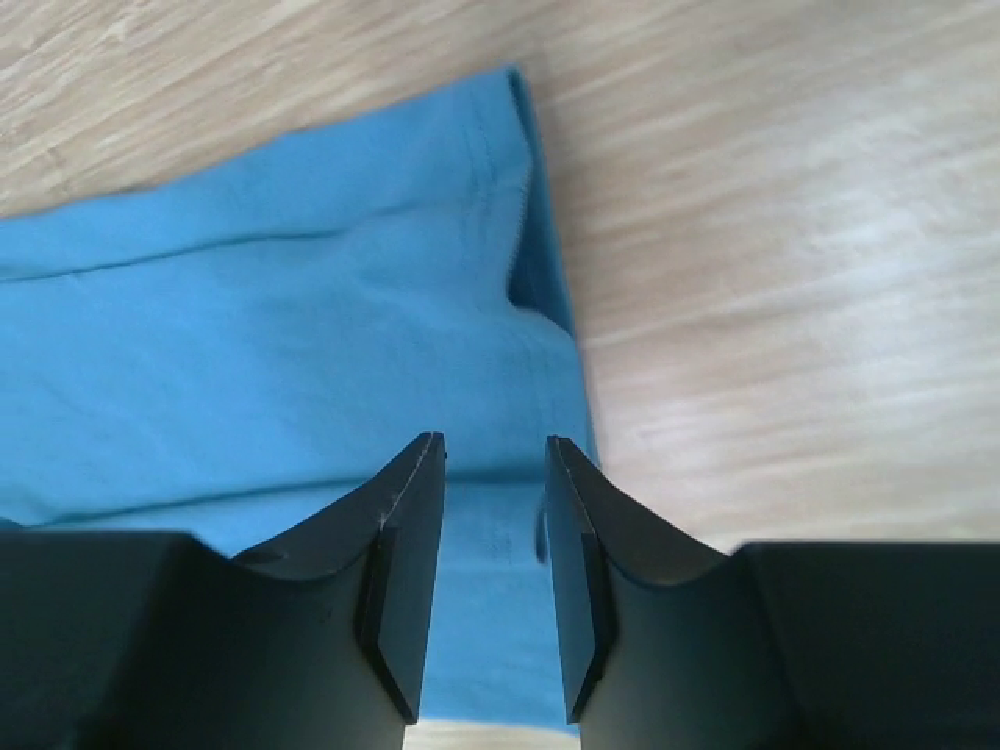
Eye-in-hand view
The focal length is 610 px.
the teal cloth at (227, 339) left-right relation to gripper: Left
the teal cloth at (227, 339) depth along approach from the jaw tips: 0.073 m
